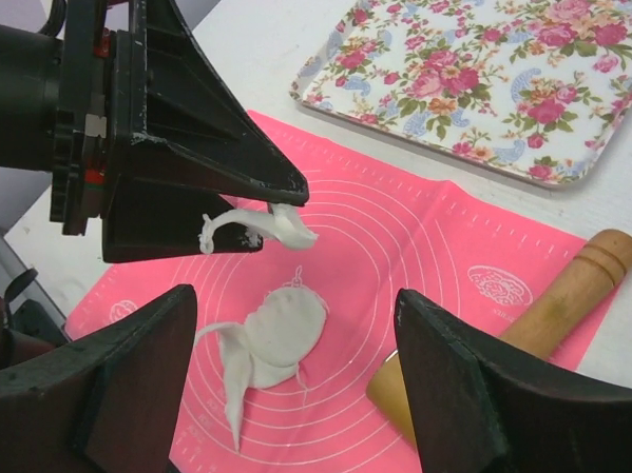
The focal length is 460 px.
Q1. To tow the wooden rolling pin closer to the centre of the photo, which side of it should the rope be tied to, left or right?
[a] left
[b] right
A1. a

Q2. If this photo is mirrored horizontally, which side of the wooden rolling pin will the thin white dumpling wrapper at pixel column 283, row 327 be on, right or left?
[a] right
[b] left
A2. a

